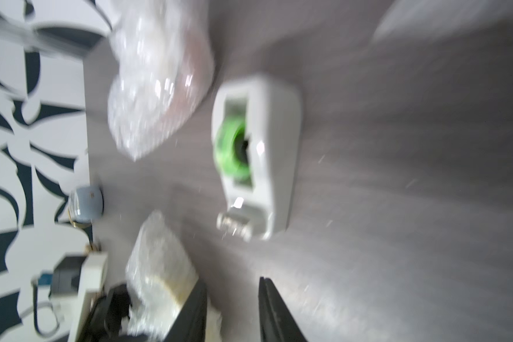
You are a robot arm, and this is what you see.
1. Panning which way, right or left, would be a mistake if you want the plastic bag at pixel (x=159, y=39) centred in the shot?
right
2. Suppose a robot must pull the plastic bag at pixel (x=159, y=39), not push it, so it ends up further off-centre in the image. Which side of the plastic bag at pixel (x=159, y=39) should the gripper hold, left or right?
left
